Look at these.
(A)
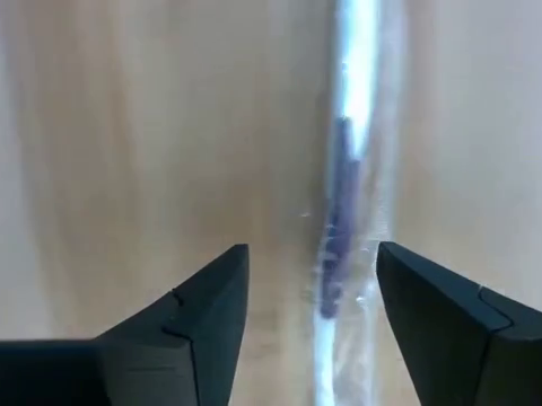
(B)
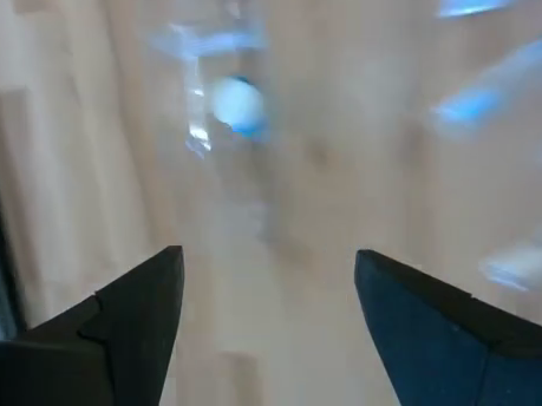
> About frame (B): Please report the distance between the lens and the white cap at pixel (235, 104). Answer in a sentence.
The z-distance from the camera to the white cap at pixel (235, 104) is 32.7 centimetres.
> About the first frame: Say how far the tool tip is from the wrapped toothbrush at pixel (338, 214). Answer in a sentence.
The separation between the fingertips and the wrapped toothbrush at pixel (338, 214) measures 1.5 centimetres.
